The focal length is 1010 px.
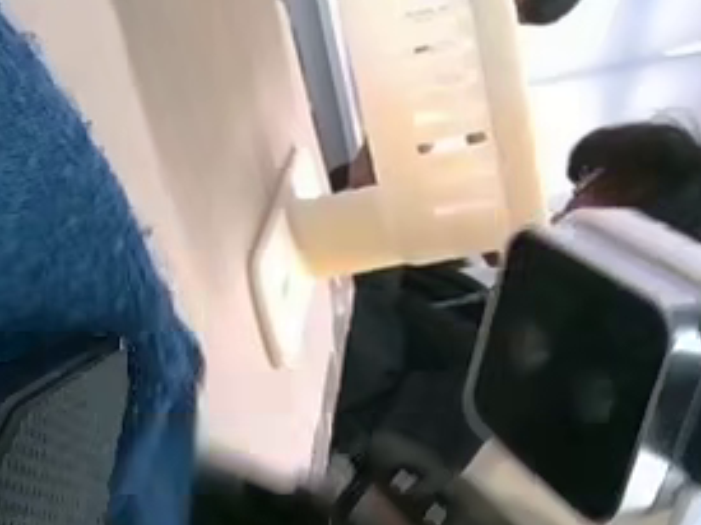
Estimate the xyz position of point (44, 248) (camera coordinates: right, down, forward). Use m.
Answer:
(-0.029, -0.001, 0.096)

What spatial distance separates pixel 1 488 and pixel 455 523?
9.9 centimetres

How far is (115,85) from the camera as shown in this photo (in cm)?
24.3

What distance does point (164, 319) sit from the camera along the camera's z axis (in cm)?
11.3

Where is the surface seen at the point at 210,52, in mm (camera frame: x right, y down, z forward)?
(-48, -73, 355)

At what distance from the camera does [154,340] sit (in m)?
0.110

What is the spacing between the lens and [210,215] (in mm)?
312

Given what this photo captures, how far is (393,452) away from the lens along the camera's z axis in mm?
173

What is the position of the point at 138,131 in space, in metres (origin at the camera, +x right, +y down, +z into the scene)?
(-0.053, -0.033, 0.255)

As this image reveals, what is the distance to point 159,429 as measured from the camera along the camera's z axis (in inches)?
4.89

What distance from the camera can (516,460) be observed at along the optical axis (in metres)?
0.168

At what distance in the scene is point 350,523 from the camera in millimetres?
156

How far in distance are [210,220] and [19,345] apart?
8.58 inches

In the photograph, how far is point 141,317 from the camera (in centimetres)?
10.8
